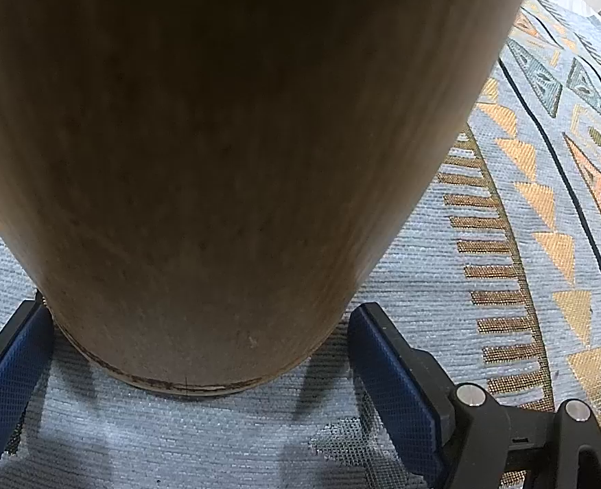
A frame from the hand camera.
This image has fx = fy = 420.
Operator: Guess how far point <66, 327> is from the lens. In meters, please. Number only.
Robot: 0.089
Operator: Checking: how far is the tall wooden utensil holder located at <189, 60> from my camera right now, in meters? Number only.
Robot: 0.032
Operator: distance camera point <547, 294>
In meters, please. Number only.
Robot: 0.147
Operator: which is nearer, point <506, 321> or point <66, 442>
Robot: point <66, 442>
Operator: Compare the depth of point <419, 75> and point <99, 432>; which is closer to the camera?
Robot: point <419, 75>
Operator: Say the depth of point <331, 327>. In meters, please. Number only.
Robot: 0.109
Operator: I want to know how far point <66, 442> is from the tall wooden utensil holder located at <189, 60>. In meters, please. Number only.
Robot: 0.101
